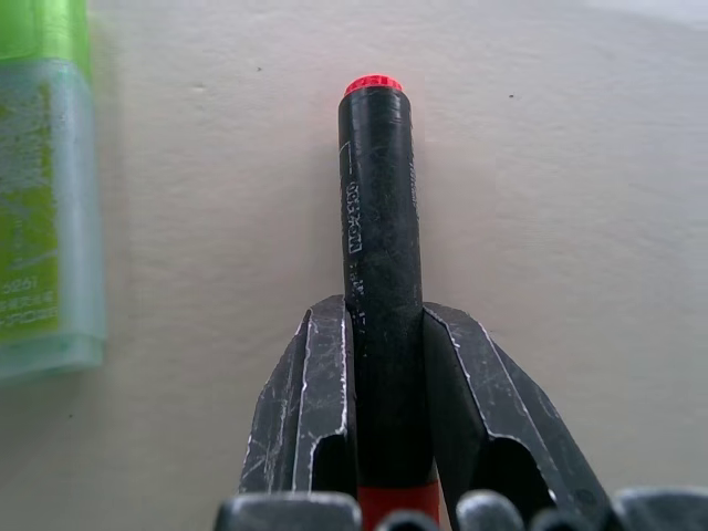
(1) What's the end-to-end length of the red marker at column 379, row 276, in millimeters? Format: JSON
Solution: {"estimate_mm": 89}
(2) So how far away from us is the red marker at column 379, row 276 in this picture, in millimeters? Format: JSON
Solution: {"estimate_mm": 91}
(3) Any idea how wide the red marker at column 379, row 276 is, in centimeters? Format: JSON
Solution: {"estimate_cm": 1.6}
